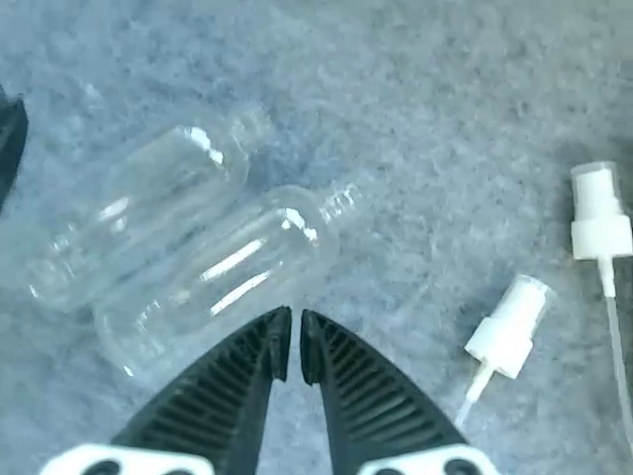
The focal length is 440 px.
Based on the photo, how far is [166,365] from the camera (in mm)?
196

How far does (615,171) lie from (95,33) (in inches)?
9.81

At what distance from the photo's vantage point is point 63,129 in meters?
0.204

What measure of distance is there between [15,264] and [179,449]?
167 mm

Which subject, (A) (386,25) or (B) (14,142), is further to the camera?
(A) (386,25)

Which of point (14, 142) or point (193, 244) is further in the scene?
point (193, 244)

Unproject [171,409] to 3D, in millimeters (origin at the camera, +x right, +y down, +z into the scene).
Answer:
(-30, 33, 86)

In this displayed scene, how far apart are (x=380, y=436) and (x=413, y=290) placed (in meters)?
0.121

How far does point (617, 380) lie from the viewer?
7.79 inches

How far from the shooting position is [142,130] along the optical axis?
8.04 inches

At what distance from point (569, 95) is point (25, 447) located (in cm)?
29.0

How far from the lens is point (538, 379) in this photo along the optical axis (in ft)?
0.648

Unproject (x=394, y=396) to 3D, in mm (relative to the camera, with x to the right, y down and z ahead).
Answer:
(14, 33, 94)

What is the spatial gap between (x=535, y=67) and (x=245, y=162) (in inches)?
5.62

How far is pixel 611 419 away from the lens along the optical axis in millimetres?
196

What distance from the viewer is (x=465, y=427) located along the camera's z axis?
19.5 cm

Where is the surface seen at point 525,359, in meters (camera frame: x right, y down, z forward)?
(0.087, 0.054, 0.198)

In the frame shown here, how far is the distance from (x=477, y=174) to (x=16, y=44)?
0.729ft

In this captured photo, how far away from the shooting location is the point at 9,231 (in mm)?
200

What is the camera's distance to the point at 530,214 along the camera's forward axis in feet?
0.670
